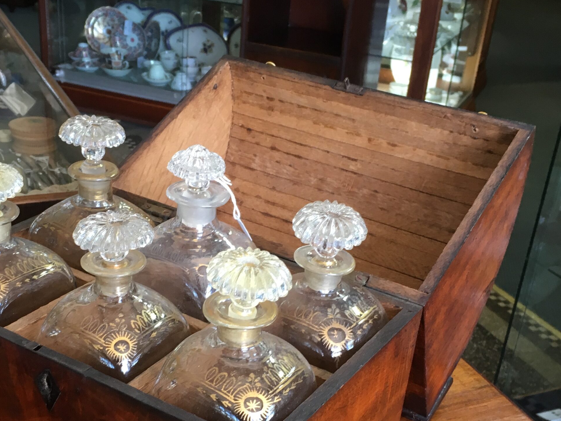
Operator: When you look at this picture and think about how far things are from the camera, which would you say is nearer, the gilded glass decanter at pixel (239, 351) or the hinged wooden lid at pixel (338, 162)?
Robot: The gilded glass decanter
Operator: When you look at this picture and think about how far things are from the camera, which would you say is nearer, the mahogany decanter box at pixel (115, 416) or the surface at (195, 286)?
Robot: The mahogany decanter box at pixel (115, 416)
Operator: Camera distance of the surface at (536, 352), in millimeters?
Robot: Approx. 1564 mm
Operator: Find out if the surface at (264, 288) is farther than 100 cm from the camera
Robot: No
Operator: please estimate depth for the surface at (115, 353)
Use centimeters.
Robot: Approx. 74.5 cm
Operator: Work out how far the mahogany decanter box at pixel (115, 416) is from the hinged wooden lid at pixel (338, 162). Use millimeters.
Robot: Approx. 495 mm
